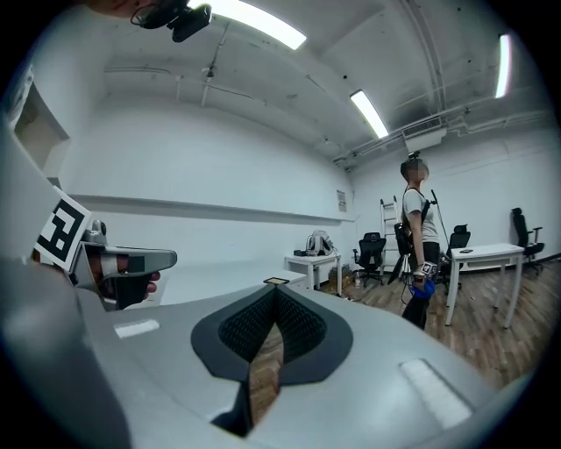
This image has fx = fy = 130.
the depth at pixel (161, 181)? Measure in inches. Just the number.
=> 46.7
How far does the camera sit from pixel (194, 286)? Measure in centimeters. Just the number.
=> 71.5
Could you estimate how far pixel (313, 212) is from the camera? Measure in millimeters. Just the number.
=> 2393
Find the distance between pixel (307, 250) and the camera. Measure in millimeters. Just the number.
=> 2056
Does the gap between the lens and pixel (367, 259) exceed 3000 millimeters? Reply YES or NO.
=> NO.
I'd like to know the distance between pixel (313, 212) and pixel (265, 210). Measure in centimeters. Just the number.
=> 98.7
